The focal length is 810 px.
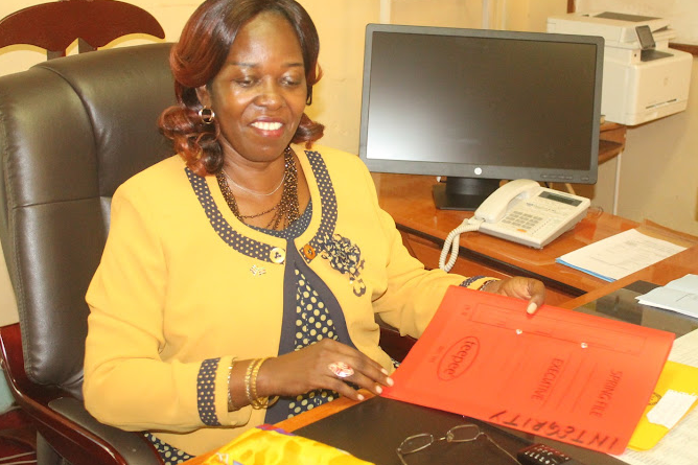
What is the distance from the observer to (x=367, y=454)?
1022 millimetres

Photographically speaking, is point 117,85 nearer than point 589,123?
Yes

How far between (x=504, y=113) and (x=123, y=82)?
105 cm

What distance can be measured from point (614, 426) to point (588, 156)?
119 centimetres

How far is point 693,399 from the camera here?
1118mm

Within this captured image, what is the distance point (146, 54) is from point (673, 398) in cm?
106

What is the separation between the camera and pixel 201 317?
1318 mm

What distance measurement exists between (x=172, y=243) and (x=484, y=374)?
53 cm

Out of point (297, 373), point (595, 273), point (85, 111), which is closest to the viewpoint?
point (297, 373)

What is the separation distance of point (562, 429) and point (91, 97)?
36.8 inches

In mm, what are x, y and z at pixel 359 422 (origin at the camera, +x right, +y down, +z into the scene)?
(15, 254, 1091)

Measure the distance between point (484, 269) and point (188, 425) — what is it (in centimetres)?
94

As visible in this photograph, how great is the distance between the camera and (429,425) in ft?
3.55

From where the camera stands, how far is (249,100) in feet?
4.41

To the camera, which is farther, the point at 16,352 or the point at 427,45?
the point at 427,45

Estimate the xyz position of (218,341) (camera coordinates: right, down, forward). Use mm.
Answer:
(-213, 178, 1335)

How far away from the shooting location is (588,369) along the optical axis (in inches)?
45.6

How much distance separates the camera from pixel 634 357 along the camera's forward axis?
1178 mm

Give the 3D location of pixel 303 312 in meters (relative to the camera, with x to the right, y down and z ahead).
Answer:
(-0.08, 0.14, 1.39)

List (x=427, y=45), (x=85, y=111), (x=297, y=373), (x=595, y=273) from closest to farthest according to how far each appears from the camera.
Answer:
(x=297, y=373) < (x=85, y=111) < (x=595, y=273) < (x=427, y=45)

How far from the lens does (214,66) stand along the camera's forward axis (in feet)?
4.33

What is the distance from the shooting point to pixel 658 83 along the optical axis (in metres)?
2.87
